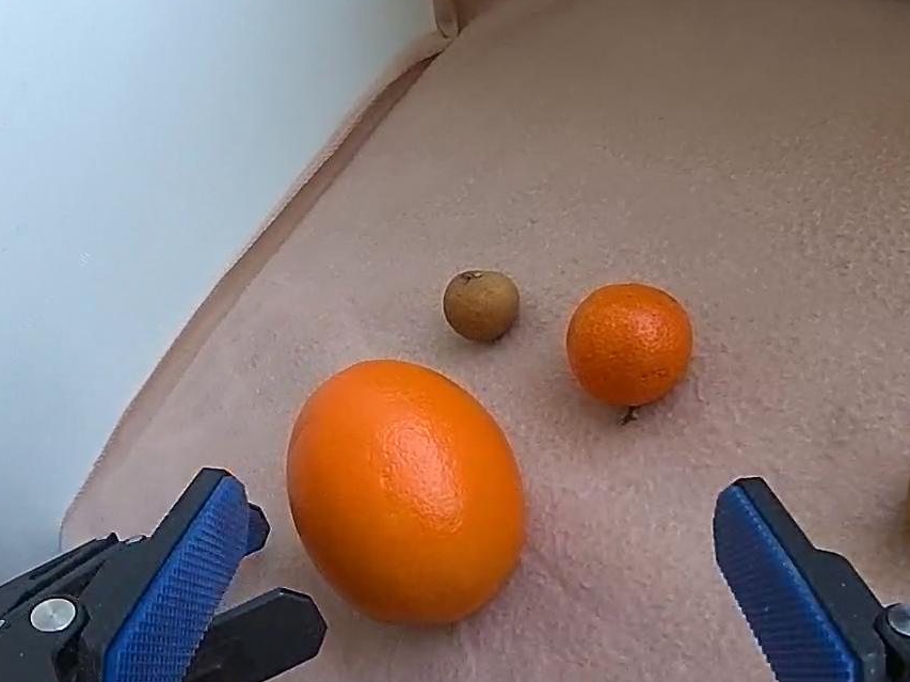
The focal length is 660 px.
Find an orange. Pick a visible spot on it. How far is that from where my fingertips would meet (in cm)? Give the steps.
Where the fingertips would meet: at (480, 485), depth ≈ 12.9 cm
Orange: at (403, 475), depth ≈ 15.2 cm
Ahead = object depth - fingertip depth = 15.2 - 12.9 = 2.3 cm
Right of the fingertips ≈ -1.8 cm
Down from the fingertips ≈ 0.4 cm
Distance = √(ahead² + right² + down²) = √(2.3² + (-1.8)² + 0.4²) = 2.9 cm
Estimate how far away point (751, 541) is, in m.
0.09
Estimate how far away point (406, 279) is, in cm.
27.2
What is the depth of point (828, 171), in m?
0.20
